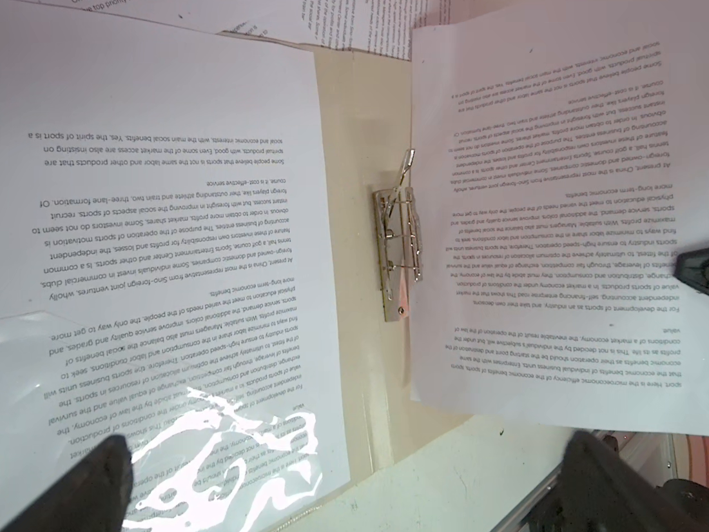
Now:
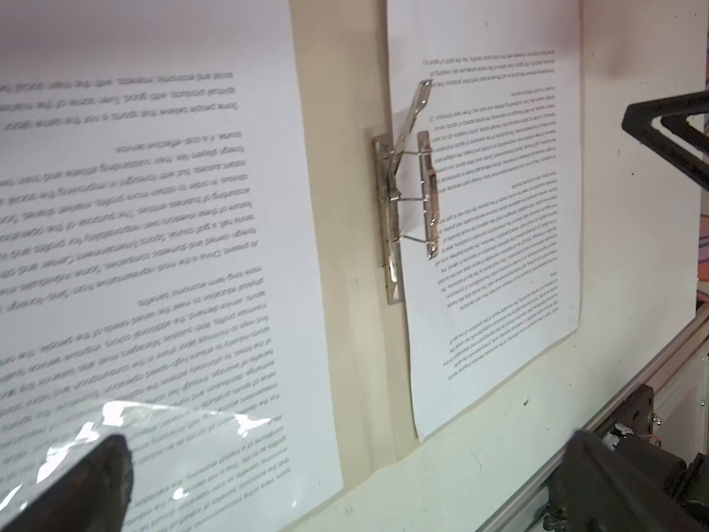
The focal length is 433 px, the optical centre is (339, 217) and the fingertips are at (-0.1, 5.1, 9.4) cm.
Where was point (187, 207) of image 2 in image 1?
[247, 228]
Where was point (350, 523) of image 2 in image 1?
[355, 519]
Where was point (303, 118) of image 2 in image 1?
[326, 173]
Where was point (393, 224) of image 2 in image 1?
[388, 257]
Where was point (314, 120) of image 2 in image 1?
[333, 175]
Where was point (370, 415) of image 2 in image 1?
[372, 418]
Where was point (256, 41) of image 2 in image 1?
[296, 120]
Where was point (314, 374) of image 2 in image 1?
[329, 372]
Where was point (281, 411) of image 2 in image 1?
[303, 400]
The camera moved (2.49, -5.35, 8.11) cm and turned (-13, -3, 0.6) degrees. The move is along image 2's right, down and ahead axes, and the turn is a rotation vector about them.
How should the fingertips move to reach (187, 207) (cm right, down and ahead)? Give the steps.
In image 1: (247, 228)
Lens distortion: small
With the camera's turn undone = (247, 228) rotated by (13, 3, -0.6) degrees = (269, 130)
Shift in x = 269 - 187 = 82 px
Pixels from centre = 269 - 339 = -70 px
Depth = (focal length * move right - pixels from centre * move ahead) / shift = (433 * 2.49 - (-70) * 8.11) / 82 = (1078.17 - (-567.7)) / 82 = 1645.87 / 82 = 20.1 cm
Right of the camera = (x - centre x) * depth / focal length = (187 - 339) * 20.1 / 433 = -7.1 cm
Down from the camera = (y - centre y) * depth / focal length = (207 - 217) * 20.1 / 433 = -0.5 cm
From the fingertips = (right, down, depth) - fingertips = (-7.1, -0.5, 20.1) - (-0.1, 5.1, 9.4) = (-7.0, -5.6, 10.7) cm
If I closed now, would that point be between the fingertips? no
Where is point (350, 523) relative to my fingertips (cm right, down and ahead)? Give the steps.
In image 1: (355, 519)
Lens distortion: small
With the camera's turn undone = (355, 519) rotated by (13, 3, -0.6) degrees = (377, 391)
Shift in y = 391 - 523 = -132 px
Pixels from centre = 391 - 217 = 174 px
Depth = (focal length * move down - pixels from centre * move ahead) / shift = (433 * (-5.35) - 174 * 8.11) / (-132) = (-2316.55 - 1411.14) / (-132) = -3727.69 / (-132) = 28.2 cm
Right of the camera ≈ 0.7 cm
Down from the camera ≈ 18.6 cm
From the fingertips = (right, down, depth) - fingertips = (0.7, 18.6, 28.2) - (-0.1, 5.1, 9.4) = (0.8, 13.5, 18.8) cm
If I closed now, would that point be between the fingertips? no
